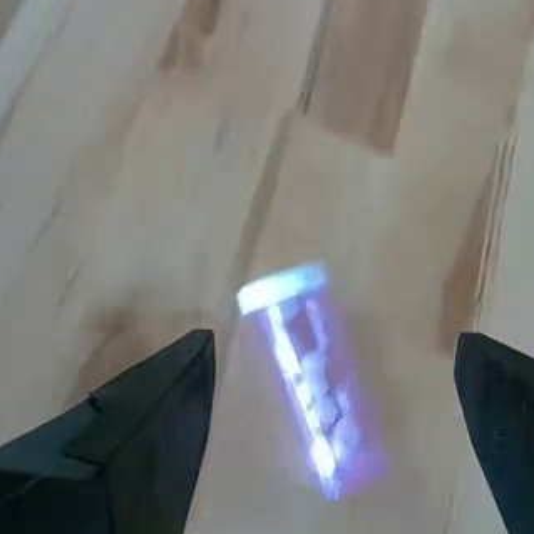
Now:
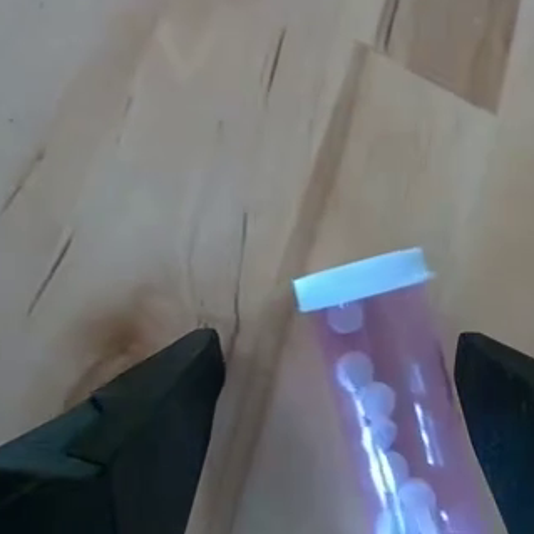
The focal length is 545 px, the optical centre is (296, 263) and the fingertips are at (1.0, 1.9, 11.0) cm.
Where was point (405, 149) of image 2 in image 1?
[322, 185]
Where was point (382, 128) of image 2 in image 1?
[304, 171]
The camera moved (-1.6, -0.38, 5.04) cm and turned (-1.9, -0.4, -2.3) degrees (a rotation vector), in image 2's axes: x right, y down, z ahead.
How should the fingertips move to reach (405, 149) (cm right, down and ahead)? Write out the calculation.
Match in image 1: (322, 185)
Lens distortion: small
With the camera's turn undone = (322, 185) rotated by (1.9, 0.4, 2.3) degrees = (329, 168)
Shift in x = 329 - 405 = -76 px
Pixels from centre = 329 - 296 = 33 px
Depth = (focal length · move right - pixels from centre · move ahead) / shift = (545 · (-1.6) - 33 · 5.04) / (-76) = (-872 - 166.32) / (-76) = -1038.32 / (-76) = 13.7 cm
Right of the camera = (x - centre x) · depth / focal length = (405 - 296) · 13.7 / 545 = 2.7 cm
Down from the camera = (y - centre y) · depth / focal length = (149 - 263) · 13.7 / 545 = -2.9 cm
Offset = (right, down, depth) - fingertips = (2.7, -2.9, 13.7) - (1.0, 1.9, 11.0) = (1.7, -4.8, 2.7) cm
Between the fingers? no
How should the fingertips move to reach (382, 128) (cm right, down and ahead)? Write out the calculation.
Match in image 1: (304, 171)
Lens distortion: small
With the camera's turn undone = (304, 171) rotated by (1.9, 0.4, 2.3) degrees = (312, 153)
Shift in x = 312 - 382 = -70 px
Pixels from centre = 312 - 296 = 16 px
Depth = (focal length · move right - pixels from centre · move ahead) / shift = (545 · (-1.6) - 16 · 5.04) / (-70) = (-872 - 80.64) / (-70) = -952.64 / (-70) = 13.6 cm
Right of the camera = (x - centre x) · depth / focal length = (382 - 296) · 13.6 / 545 = 2.1 cm
Down from the camera = (y - centre y) · depth / focal length = (128 - 263) · 13.6 / 545 = -3.4 cm
Offset = (right, down, depth) - fingertips = (2.1, -3.4, 13.6) - (1.0, 1.9, 11.0) = (1.1, -5.3, 2.6) cm
Between the fingers? no
